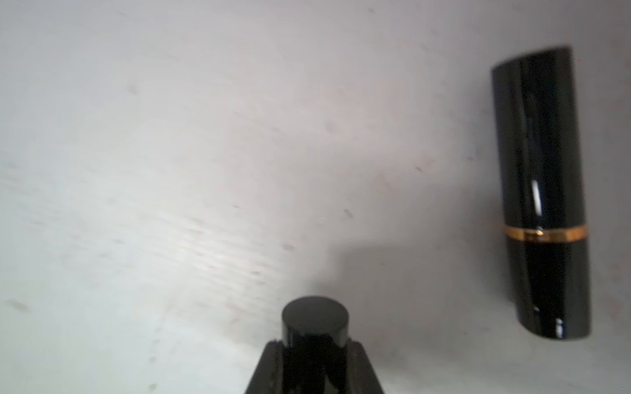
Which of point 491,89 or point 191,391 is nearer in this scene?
point 491,89

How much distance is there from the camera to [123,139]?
11.5 centimetres

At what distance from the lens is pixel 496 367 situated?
113 millimetres

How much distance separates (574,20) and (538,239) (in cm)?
6.9

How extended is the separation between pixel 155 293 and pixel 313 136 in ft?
0.296

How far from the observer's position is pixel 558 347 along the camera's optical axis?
0.359 feet

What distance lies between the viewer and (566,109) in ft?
0.281

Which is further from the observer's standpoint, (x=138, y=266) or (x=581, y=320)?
(x=138, y=266)

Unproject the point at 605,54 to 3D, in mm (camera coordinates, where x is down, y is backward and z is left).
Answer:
(-44, -97, -95)

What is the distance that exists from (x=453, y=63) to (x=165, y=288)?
0.137m

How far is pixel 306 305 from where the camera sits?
3.53 inches

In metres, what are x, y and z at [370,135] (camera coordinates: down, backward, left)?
(-0.021, -0.106, -0.020)

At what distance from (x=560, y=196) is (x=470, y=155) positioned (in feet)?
0.091

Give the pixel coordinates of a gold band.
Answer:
(546,235)

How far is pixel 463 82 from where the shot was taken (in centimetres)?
10.1

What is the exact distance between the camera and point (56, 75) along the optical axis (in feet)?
0.377

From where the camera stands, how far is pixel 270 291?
0.118m
